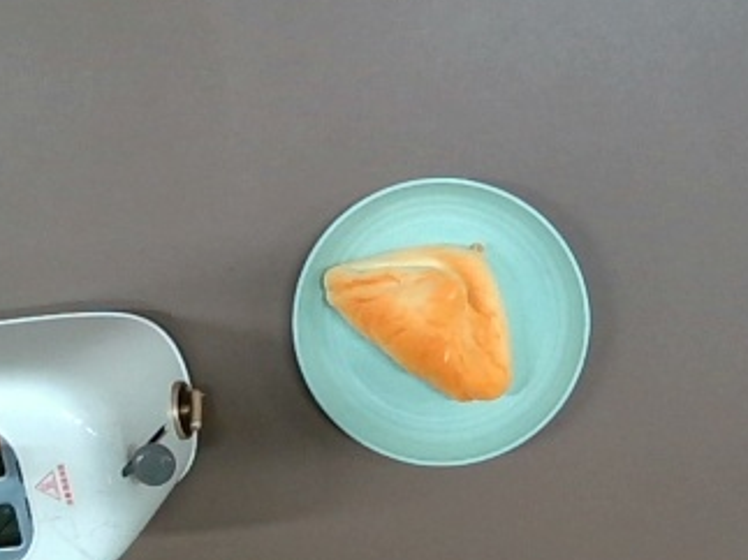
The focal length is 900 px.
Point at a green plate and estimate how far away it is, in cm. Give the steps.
Location: (364, 403)
Opposite edges: (292, 322), (589, 322)
Span in the image = 589 − 292 = 297 px
Actual span ≈ 20.3 cm
Depth = focal length × actual span ÷ span in the image = 900 × 20.3 ÷ 297 = 61.5 cm
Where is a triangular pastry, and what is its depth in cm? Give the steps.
Location: (431, 325)
Opposite edges: (406, 251), (433, 387)
Span in the image = √((433 − 406)² + (387 − 251)²) = 139 px
Actual span ≈ 9.3 cm
Depth = focal length × actual span ÷ span in the image = 900 × 9.3 ÷ 139 = 60.2 cm
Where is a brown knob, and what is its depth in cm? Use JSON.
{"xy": [188, 410], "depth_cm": 60.0}
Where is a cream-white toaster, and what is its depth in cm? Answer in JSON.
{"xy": [17, 403], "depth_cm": 47.6}
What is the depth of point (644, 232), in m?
0.611
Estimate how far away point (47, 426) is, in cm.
47.7
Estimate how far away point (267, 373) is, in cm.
63.8
